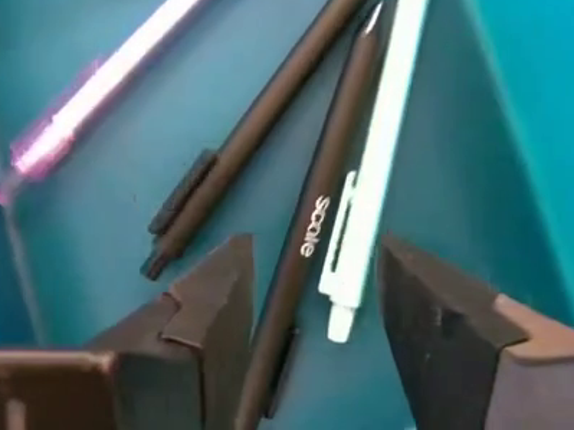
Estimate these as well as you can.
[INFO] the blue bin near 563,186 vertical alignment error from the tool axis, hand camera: Up by 0.8 centimetres.
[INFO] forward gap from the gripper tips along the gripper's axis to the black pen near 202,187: 4.0 centimetres.
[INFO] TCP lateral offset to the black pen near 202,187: Left by 3.5 centimetres.
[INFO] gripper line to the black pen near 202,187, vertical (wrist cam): Up by 0.2 centimetres.
